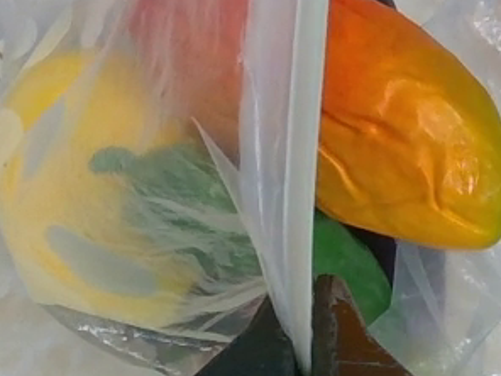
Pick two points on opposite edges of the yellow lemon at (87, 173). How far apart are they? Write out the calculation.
Actual span ≈ 7.3 cm
Edge pixels: (75, 53), (103, 315)
Span in pixels = √((103 − 75)² + (315 − 53)²) = 263 px
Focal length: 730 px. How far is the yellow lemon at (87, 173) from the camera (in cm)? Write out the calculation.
Depth = focal length × actual span / span in pixels = 730 × 7.3 / 263 = 20.3 cm
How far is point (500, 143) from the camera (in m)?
0.177
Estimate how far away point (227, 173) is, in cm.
16.8
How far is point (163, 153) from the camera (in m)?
0.178
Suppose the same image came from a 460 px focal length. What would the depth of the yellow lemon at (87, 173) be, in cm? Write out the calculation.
Depth = focal length × actual span / span in pixels = 460 × 7.3 / 263 = 12.8 cm
